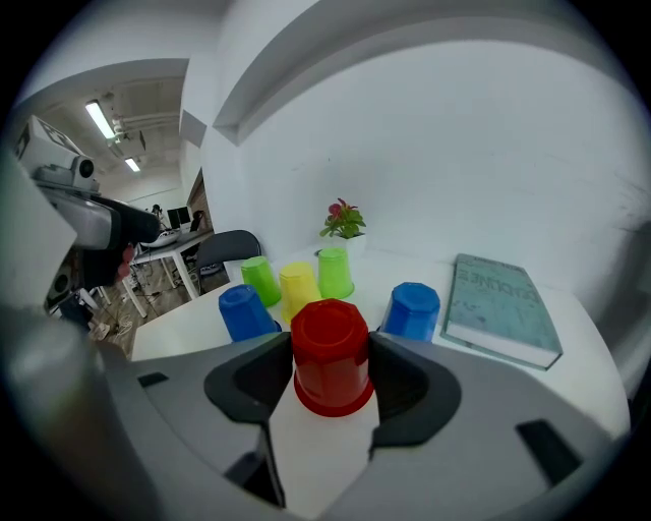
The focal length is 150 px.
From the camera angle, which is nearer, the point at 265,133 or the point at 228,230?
the point at 265,133

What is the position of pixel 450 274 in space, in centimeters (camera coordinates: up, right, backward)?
(-3.4, 26.9, -29.2)

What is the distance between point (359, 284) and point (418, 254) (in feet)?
0.67

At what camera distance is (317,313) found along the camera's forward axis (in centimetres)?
9.5

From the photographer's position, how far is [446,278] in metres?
0.28

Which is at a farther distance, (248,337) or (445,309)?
(445,309)

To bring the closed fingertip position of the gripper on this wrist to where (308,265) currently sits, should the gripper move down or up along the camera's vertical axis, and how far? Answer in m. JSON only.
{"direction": "up", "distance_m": 0.044}

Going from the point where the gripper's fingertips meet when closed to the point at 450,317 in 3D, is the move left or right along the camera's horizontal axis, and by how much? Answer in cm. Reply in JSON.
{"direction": "right", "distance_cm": 15.5}

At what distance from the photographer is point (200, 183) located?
6.108 ft

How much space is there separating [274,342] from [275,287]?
20.2 cm

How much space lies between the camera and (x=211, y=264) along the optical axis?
83.3 centimetres

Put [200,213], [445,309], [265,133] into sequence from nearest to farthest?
1. [445,309]
2. [265,133]
3. [200,213]

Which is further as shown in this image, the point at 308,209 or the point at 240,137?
the point at 240,137

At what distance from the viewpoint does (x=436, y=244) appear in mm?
341

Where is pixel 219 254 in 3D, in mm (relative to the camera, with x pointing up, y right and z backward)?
(24, -684, -841)

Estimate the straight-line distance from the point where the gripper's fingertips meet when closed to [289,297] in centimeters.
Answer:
11.1

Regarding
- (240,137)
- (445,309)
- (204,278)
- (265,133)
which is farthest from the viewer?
(204,278)

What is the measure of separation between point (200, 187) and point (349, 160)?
293.8 centimetres

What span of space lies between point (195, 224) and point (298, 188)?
3022mm

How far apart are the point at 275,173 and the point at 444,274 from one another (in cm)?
74.2

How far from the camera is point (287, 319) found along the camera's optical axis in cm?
22.1

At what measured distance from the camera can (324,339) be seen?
7.9 cm

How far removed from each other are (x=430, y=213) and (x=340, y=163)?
11.67 inches

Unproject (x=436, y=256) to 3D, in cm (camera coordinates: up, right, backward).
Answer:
(0.5, 27.5, -34.9)

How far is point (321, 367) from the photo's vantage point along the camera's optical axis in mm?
72

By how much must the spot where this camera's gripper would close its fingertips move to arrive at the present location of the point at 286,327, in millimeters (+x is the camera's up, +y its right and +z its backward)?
(-48, -56, -105)

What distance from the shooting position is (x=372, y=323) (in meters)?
0.21
